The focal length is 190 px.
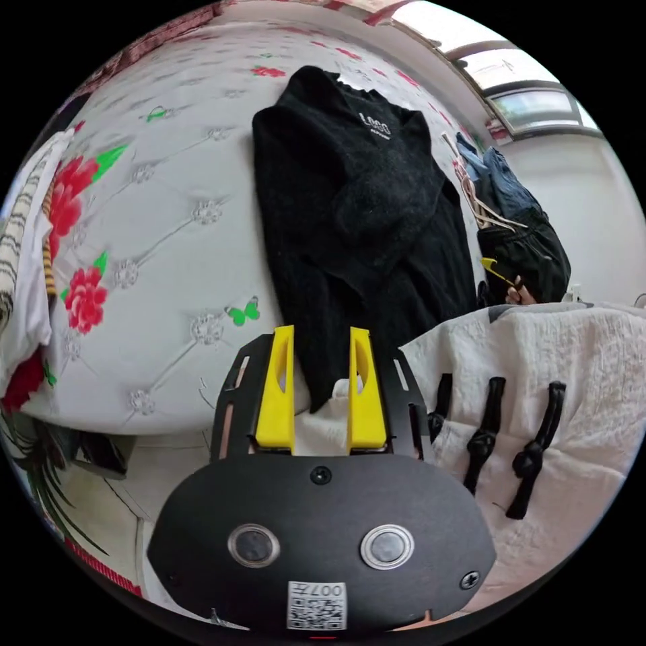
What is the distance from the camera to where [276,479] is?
44mm

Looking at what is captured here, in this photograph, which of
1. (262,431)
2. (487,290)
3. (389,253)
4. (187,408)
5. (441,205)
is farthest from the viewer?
(487,290)

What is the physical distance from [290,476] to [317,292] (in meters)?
0.173

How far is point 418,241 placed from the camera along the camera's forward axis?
27.6 cm

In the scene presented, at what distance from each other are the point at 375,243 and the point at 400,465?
242 millimetres

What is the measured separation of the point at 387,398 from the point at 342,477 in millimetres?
40

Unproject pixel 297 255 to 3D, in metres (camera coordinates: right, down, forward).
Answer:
(-0.030, -0.079, 0.192)

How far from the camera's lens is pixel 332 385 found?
7.96 inches

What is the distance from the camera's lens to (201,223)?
6.14 inches

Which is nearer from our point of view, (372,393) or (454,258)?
(372,393)

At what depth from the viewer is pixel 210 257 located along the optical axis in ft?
0.539

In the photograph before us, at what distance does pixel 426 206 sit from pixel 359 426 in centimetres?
36.3

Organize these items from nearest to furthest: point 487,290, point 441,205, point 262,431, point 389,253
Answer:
point 262,431
point 389,253
point 441,205
point 487,290

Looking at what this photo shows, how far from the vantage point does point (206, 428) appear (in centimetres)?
16.6

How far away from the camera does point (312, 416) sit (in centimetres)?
20.5

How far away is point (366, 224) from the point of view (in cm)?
21.0

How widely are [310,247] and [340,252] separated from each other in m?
0.036

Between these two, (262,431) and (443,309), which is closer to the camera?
(262,431)

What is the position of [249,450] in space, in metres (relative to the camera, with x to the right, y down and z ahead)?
(-0.027, 0.043, 0.056)

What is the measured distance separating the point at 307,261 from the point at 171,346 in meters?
0.166

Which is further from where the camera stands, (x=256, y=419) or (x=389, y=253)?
(x=389, y=253)

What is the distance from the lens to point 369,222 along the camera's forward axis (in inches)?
8.30

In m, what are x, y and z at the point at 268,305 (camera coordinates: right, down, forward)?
(-0.061, -0.026, 0.194)
